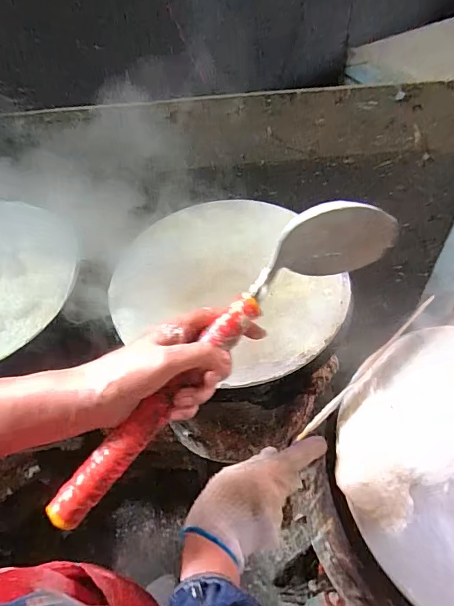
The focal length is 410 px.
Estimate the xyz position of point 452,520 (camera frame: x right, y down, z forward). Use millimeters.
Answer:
(244, 236, 447)

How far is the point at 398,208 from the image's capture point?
1.140 metres

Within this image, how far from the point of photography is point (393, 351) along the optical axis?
594 mm

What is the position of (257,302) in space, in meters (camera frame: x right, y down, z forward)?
(0.025, -0.001, 0.350)

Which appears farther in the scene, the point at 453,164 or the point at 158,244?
the point at 453,164

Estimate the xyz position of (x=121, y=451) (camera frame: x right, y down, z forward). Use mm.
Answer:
(-82, 116, 323)

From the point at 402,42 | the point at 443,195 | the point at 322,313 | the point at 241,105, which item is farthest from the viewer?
the point at 402,42

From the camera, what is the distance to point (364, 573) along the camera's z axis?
553mm

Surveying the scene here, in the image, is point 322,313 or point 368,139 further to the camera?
point 368,139

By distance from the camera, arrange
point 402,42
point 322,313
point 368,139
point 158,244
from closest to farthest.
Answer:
point 322,313
point 158,244
point 368,139
point 402,42

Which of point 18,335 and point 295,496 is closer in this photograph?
point 18,335

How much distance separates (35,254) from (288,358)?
46.8cm

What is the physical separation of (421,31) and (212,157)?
1.019 meters

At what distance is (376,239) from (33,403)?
305 millimetres

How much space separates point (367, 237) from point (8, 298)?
56.6 centimetres

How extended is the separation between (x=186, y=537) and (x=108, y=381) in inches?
8.12

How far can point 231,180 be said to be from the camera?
1.033 m

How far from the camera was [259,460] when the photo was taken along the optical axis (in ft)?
1.517

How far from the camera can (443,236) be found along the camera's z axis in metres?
1.217

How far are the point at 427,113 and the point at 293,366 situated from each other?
686mm

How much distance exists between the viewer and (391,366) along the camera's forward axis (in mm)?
576

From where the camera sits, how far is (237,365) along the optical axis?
23.72 inches

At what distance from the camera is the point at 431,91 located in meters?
0.861
